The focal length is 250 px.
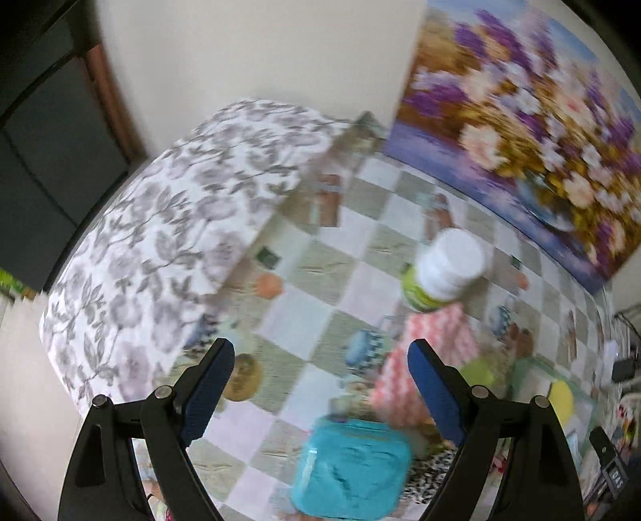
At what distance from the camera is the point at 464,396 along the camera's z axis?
6.7 cm

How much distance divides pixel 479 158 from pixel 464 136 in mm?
43

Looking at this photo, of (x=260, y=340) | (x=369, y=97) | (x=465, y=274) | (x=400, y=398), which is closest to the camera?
(x=465, y=274)

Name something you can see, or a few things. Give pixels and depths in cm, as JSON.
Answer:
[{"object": "pink-and-white zigzag knitted cloth", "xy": [451, 338], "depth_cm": 23.9}, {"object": "checkered table", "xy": [320, 255], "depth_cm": 29.2}]

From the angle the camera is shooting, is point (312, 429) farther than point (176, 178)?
No

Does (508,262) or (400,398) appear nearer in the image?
(400,398)

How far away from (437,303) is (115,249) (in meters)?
0.45

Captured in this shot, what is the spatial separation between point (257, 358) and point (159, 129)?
3.573ft

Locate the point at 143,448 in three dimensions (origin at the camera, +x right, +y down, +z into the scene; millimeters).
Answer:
(-206, 202, 177)

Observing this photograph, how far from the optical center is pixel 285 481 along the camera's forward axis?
0.610ft

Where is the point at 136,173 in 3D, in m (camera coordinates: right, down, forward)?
(-0.975, -0.543, 0.962)

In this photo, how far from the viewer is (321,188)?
32.6cm

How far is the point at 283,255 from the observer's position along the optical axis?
0.929ft

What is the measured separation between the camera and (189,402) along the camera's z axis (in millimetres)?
66

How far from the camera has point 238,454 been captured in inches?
7.66

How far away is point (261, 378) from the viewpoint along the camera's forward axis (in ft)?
0.76

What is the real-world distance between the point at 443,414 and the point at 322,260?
0.23 metres

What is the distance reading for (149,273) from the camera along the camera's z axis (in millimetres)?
272
